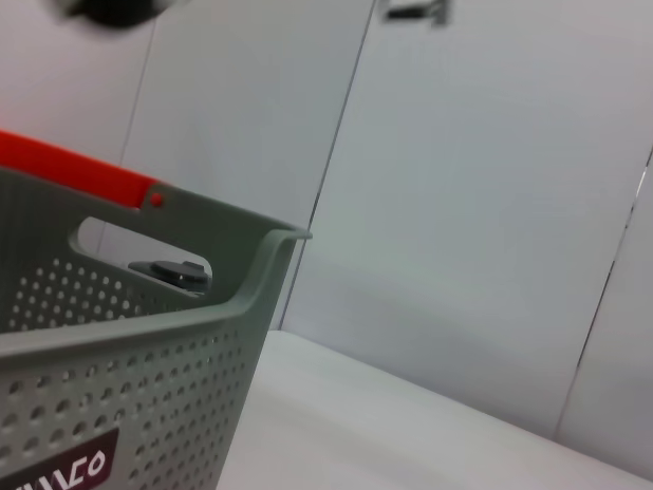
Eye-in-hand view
Prompt: the camera and the point at 254,456 more than 50 inches apart?
Response: no

Prompt: From where this photo was taken, how far away is the point at 300,144, in inches? Just the number.
Response: 32.6

Prompt: In this picture, how far from the camera is the point at 320,167, in inches? Just the number.
Response: 35.1

Prompt: Estimate depth: the point at 16,404. [inches] Just the number.
Response: 7.5

Prompt: I'm wondering how far the point at 30,82 is from the point at 300,144. [inches] Just the number.
Response: 16.3

Prompt: From where this photo was taken, how far away is the point at 620,145, in inches? Just the number.
Response: 30.8

Prompt: Now find how far the point at 35,190 is from the point at 620,145. [inches] Just the number.
Response: 25.7

Prompt: How far off is the point at 320,167 from the point at 254,456, in inches? Just the number.
Response: 19.0

